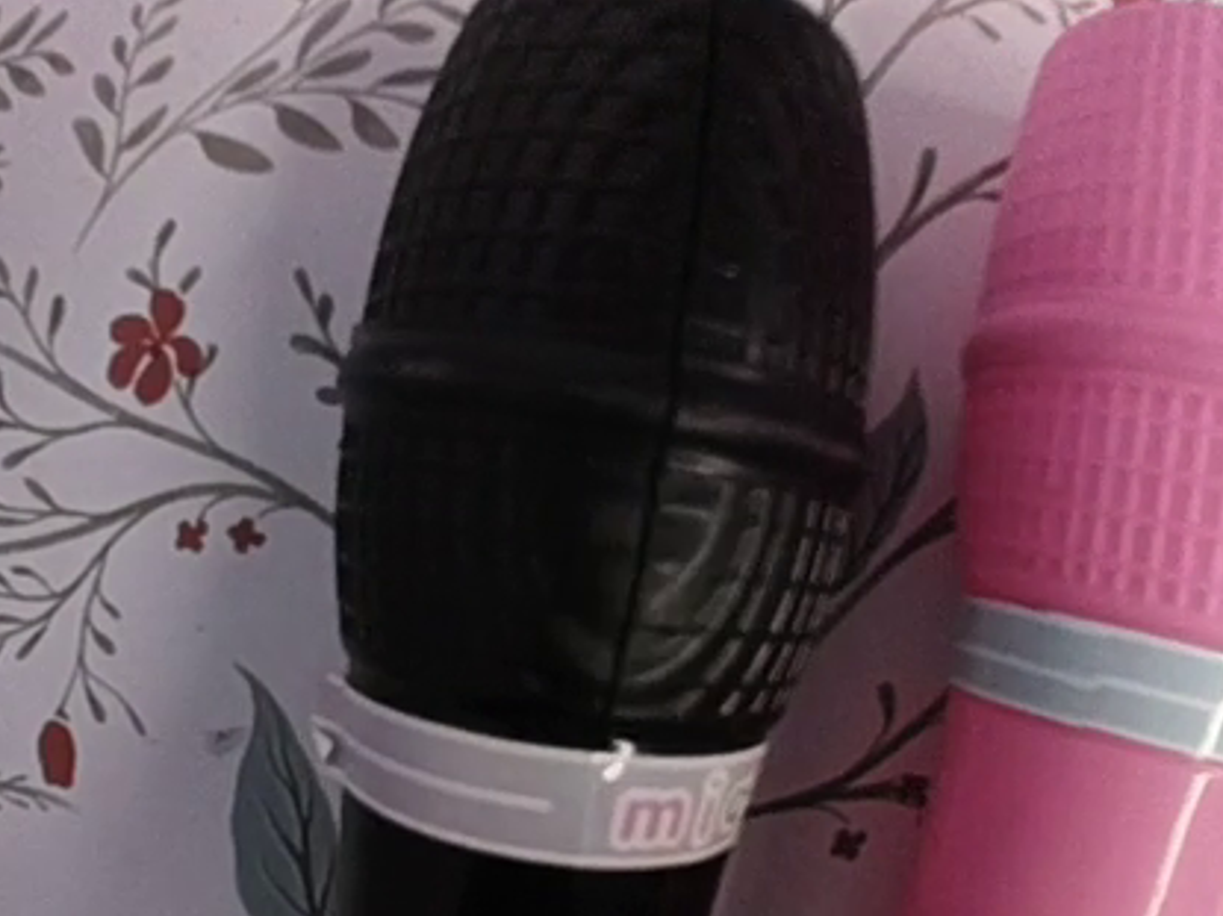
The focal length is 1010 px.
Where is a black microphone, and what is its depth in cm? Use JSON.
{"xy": [611, 354], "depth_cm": 6.6}
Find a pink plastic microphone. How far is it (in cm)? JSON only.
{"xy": [1180, 428], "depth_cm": 6.7}
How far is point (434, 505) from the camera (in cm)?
7.1
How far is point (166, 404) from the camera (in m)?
0.11
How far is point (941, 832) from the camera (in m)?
0.08
